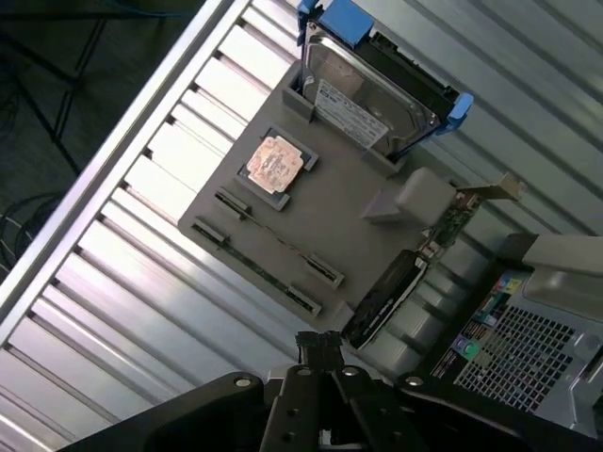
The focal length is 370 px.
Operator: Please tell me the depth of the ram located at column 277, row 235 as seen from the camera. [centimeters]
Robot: 36.1 cm
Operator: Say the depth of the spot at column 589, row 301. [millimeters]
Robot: 249 mm
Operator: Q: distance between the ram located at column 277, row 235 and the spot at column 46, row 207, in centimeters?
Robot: 116.9 cm
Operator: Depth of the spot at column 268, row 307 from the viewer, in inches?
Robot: 14.7 in
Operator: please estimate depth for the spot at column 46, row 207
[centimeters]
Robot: 120.1 cm
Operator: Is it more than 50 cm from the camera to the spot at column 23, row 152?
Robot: Yes
